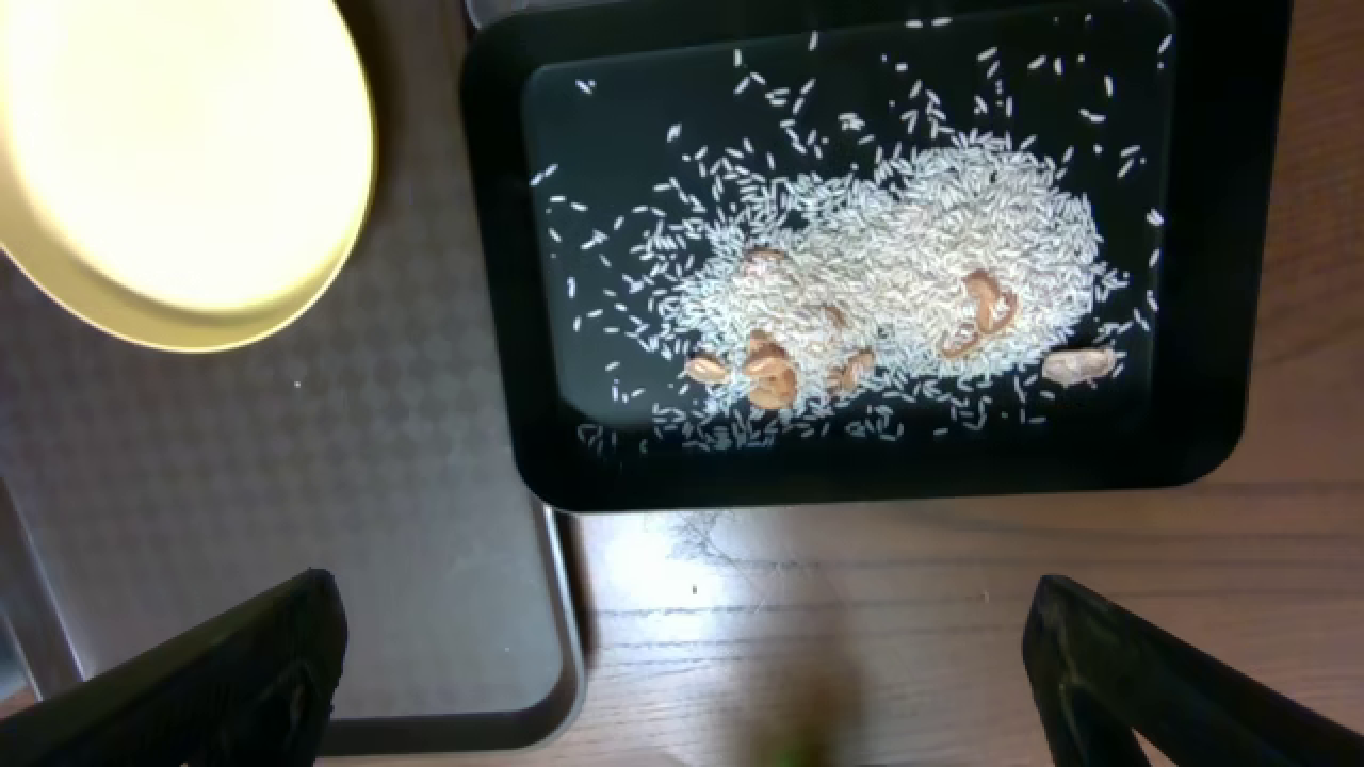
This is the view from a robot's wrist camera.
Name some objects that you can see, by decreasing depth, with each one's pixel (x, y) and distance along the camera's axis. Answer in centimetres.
1. gray baking tray: [365, 442], 32.3 cm
2. brown nut: [704, 367], 29.9 cm
3. brown nut: [778, 393], 29.8 cm
4. yellow bowl: [177, 175], 29.8 cm
5. brown nut: [770, 361], 29.4 cm
6. brown nut: [845, 380], 29.4 cm
7. brown nut: [757, 260], 28.5 cm
8. brown nut: [981, 286], 27.8 cm
9. black tray: [1171, 111], 25.7 cm

